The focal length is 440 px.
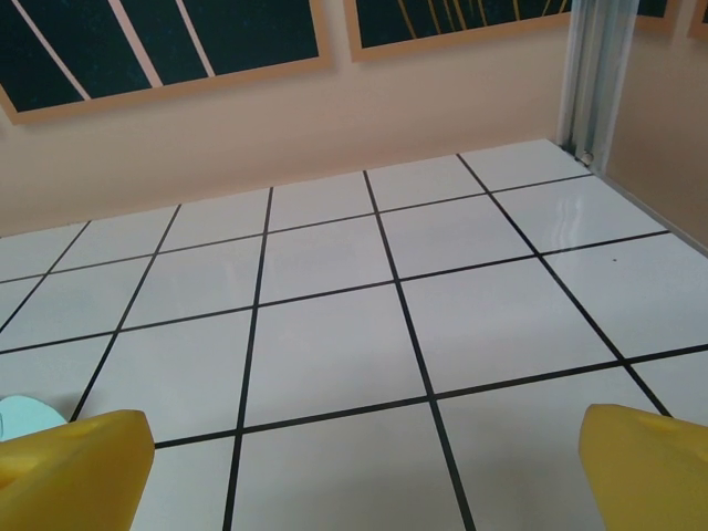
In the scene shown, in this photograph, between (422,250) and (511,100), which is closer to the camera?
(422,250)

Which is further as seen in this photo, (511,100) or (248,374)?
(511,100)

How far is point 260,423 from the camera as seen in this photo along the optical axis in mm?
225

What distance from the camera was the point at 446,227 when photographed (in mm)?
350

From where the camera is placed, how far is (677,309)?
0.801 ft

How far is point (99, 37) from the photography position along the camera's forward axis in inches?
15.89

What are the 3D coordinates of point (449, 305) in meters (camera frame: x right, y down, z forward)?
(0.060, 0.022, 0.275)

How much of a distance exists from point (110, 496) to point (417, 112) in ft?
1.482

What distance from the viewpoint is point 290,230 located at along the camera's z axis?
0.383 meters

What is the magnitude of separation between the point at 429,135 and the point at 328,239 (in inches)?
7.76

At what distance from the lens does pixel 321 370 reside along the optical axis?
24.8cm

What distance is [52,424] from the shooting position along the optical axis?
9.09 inches

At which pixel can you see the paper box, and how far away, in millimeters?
[22, 417], 237 millimeters

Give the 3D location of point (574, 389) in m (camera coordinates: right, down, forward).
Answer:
(0.108, 0.059, 0.213)

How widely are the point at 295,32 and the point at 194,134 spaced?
0.148 meters

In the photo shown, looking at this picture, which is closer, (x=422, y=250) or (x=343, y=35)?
(x=422, y=250)

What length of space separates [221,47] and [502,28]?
27.5cm

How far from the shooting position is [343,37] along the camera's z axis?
1.380 ft
